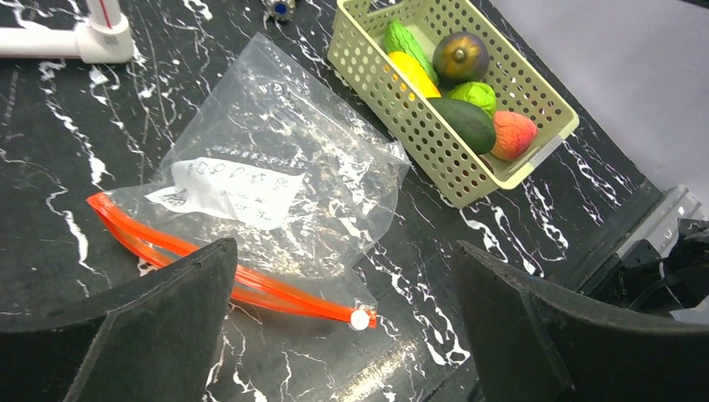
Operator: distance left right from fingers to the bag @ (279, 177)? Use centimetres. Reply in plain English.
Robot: Best guess: 5.1cm left.
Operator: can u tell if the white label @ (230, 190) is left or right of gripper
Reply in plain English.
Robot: Left for the white label @ (230, 190).
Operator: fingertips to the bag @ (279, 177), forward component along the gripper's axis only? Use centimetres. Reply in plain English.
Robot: That'd be 11.6cm.
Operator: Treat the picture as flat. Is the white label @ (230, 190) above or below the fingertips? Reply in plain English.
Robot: The white label @ (230, 190) appears above the fingertips in the picture.
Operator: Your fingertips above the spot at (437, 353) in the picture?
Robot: Yes.
